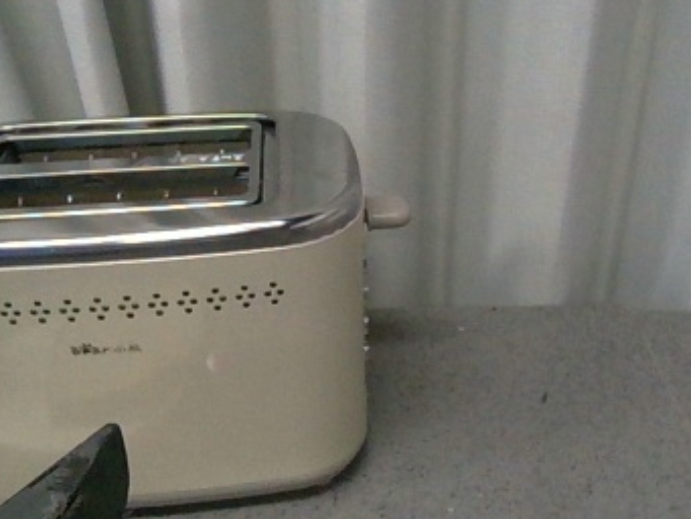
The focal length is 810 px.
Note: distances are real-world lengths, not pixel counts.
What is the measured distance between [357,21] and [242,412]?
266 mm

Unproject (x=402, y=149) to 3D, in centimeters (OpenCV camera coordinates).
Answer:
(4.1, -8.0, 58.3)

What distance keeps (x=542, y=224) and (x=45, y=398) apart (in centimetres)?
36.4

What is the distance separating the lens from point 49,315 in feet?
1.220

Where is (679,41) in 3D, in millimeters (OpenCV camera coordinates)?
(232, -151, 550)

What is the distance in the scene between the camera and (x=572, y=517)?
440 mm

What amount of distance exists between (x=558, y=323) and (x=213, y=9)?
1.099 ft

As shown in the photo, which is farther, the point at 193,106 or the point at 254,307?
the point at 193,106

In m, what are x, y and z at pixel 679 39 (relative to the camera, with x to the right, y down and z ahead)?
(0.232, -0.153, 0.550)

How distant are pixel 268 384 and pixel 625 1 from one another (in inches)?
13.55

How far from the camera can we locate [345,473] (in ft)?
1.555

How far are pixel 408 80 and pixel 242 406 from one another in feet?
0.876

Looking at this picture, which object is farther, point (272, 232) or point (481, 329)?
point (481, 329)

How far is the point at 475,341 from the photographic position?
1.930 feet

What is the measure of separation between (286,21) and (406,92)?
0.097m

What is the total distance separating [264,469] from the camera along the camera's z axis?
1.425ft

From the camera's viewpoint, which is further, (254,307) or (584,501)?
(584,501)

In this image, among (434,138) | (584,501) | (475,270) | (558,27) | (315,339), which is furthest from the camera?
(475,270)

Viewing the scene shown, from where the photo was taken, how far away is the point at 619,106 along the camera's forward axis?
569 mm

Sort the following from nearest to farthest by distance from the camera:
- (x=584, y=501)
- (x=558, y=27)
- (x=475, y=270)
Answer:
(x=584, y=501) → (x=558, y=27) → (x=475, y=270)

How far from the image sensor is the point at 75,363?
38.7 centimetres

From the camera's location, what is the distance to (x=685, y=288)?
630 millimetres

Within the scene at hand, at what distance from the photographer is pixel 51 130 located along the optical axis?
18.39 inches
